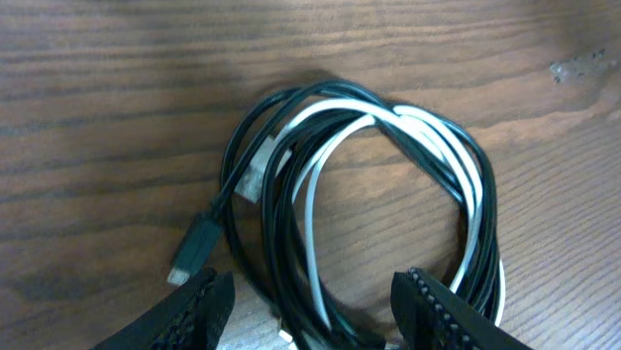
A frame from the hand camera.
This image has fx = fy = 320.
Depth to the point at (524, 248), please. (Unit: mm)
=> Roughly 185 mm.
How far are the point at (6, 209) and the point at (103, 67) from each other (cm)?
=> Straight line: 6.1 cm.
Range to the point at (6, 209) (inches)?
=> The depth is 4.3 in.
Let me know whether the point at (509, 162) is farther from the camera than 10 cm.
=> yes
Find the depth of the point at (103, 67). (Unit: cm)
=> It's roughly 12.8 cm from the lens.
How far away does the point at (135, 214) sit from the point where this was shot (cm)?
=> Close to 12.2 cm.
